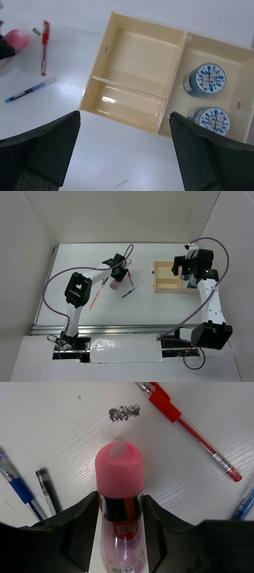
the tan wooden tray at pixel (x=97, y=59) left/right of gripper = Left.
